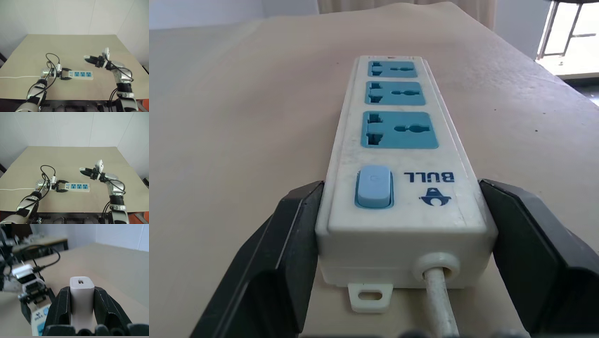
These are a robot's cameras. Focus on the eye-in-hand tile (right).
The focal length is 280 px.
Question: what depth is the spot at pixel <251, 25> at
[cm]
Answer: 52

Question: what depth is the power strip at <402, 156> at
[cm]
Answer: 11

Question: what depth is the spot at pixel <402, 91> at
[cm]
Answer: 16

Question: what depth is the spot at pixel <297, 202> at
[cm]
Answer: 8

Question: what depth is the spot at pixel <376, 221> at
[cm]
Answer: 8

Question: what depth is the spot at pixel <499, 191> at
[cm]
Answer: 9

